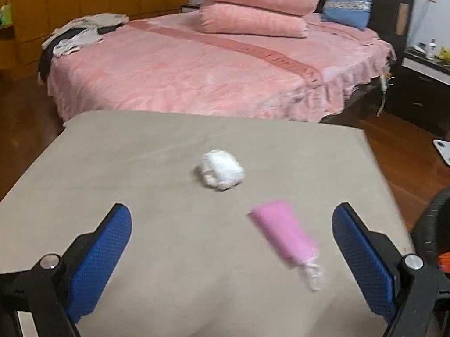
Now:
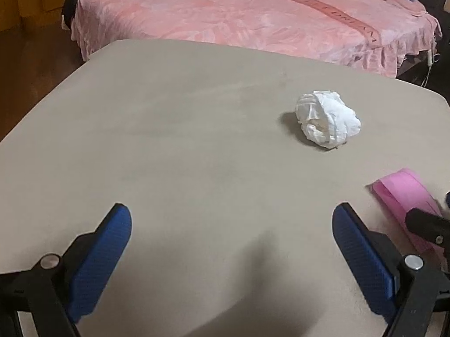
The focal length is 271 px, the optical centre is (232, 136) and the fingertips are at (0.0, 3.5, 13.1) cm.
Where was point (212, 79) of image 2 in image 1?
[149, 145]
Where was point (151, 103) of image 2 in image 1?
[106, 166]
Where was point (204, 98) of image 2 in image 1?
[144, 159]
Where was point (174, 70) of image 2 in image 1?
[123, 138]
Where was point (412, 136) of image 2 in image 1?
[304, 173]
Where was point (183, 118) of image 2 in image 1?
[128, 176]
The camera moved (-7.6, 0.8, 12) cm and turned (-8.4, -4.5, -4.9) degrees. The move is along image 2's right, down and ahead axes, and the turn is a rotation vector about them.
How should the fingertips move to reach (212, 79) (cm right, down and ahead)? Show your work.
Match in image 1: (149, 145)
Lens distortion: too large to triangulate
Estimated depth ≈ 31.9 cm
Right of the camera = (x − centre x) × depth / focal length = (212 − 232) × 31.9 / 271 = -2.4 cm
Down from the camera = (y − centre y) × depth / focal length = (79 − 136) × 31.9 / 271 = -6.7 cm
From the fingertips = (right, down, depth) − fingertips = (-2.4, -6.7, 31.9) − (0.0, 3.5, 13.1) = (-2.4, -10.2, 18.8) cm
Would closing now pinch that exact spot? no
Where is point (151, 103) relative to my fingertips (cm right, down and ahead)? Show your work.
Match in image 1: (106, 166)
Lens distortion: too large to triangulate
Estimated depth ≈ 27.6 cm
Right of the camera ≈ -8.6 cm
Down from the camera ≈ -3.5 cm
From the fingertips = (right, down, depth) − fingertips = (-8.6, -3.5, 27.6) − (0.0, 3.5, 13.1) = (-8.6, -7.0, 14.5) cm
Would closing now pinch that exact spot? no
